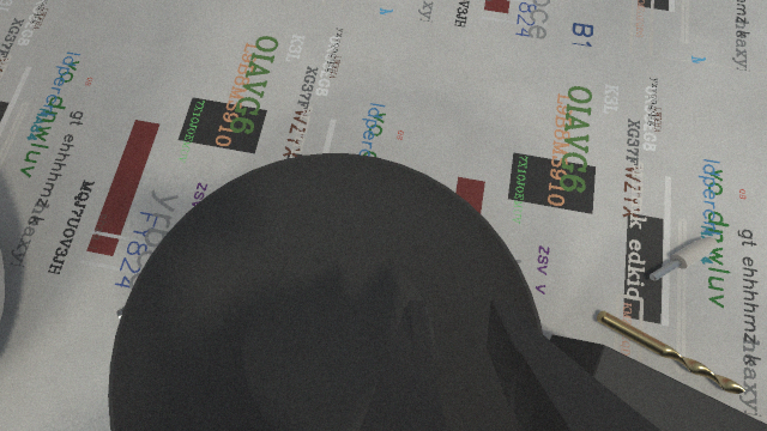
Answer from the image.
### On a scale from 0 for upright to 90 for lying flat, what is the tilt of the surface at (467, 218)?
About 34 degrees.

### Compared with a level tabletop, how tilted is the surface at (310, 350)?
About 0 degrees.

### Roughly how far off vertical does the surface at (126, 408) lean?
About 32 degrees.

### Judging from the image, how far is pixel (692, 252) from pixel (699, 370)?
About 2.4in.

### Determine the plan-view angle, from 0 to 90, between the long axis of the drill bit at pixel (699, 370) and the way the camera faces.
About 58 degrees.

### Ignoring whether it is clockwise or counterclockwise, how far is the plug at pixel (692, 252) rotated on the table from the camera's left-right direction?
About 29 degrees.

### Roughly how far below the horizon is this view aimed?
About 77 degrees.

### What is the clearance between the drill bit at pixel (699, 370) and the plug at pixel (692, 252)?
About 1.1in.

